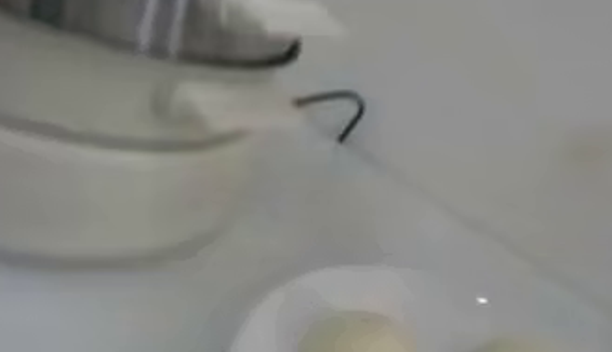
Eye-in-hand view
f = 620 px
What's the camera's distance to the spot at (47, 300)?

About 376 mm

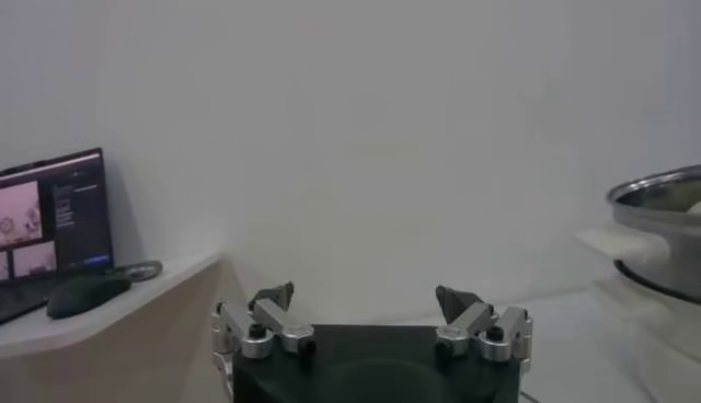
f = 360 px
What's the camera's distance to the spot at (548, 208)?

About 612 mm

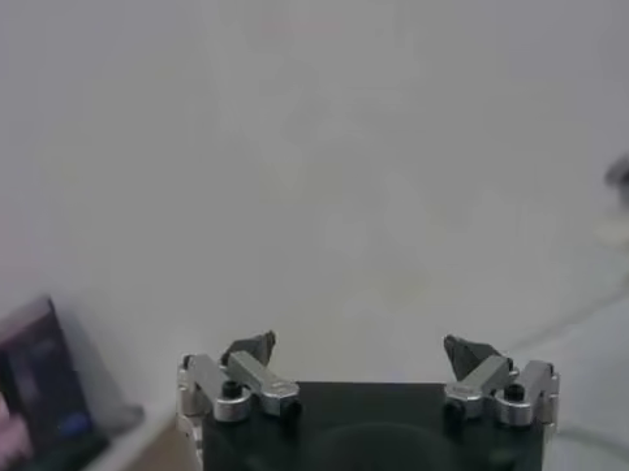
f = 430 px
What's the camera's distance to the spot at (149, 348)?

About 758 mm

